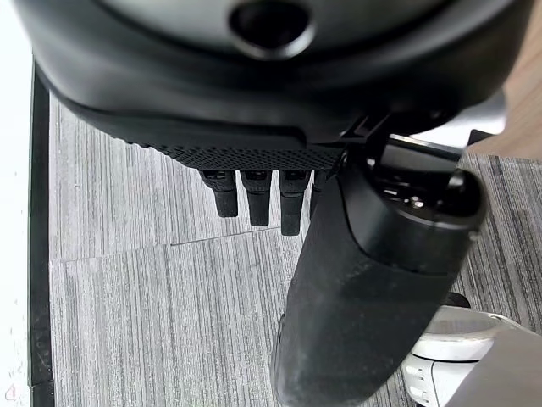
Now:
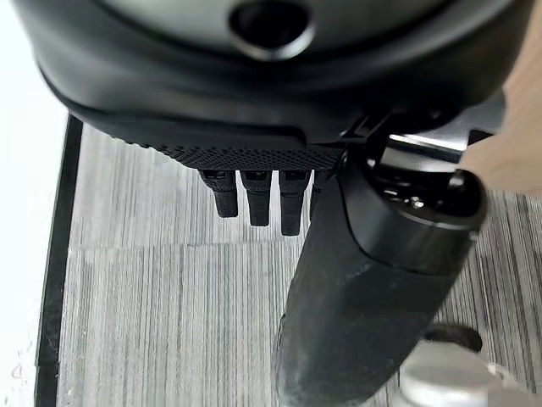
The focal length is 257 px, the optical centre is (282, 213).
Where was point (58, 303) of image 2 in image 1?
[46, 320]
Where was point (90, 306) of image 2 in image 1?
[78, 319]
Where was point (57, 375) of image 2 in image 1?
[53, 392]
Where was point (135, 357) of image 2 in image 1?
[131, 364]
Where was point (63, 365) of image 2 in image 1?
[57, 381]
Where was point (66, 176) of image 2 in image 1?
[37, 189]
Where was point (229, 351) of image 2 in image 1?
[225, 346]
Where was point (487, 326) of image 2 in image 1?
[474, 291]
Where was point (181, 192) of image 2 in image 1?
[158, 191]
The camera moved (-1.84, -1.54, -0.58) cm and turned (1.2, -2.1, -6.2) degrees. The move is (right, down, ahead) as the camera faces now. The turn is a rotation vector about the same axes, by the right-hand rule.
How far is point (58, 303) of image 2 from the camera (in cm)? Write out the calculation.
In image 1: (46, 320)
Lens distortion: small
Without the rotation = (46, 320) rotated by (-1.2, 2.1, 6.2) degrees = (51, 298)
Parallax in x = 51 - 58 = -7 px, too small to triangulate
Depth by eye ≈ 63.0 cm
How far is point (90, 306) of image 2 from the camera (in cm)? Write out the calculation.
In image 1: (78, 319)
Lens distortion: small
Without the rotation = (78, 319) rotated by (-1.2, 2.1, 6.2) degrees = (81, 300)
Parallax in x = 81 - 90 = -9 px, too small to triangulate
Depth by eye ≈ 62.0 cm
